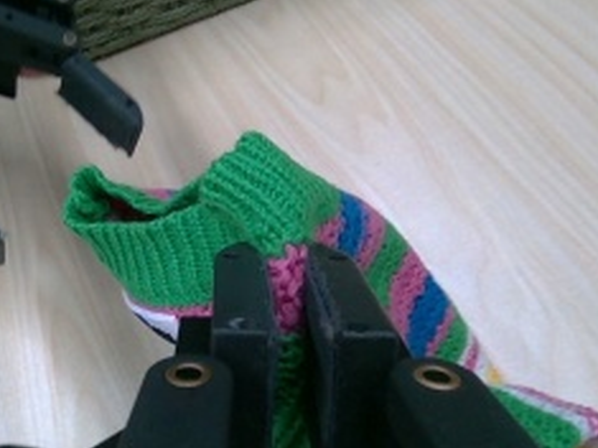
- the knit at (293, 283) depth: 10.1 centimeters.
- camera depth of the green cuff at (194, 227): 12.6 centimeters.
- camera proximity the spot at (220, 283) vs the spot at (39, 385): The spot at (220, 283).
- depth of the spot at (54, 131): 31.1 centimeters.
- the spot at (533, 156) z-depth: 28.3 centimeters.
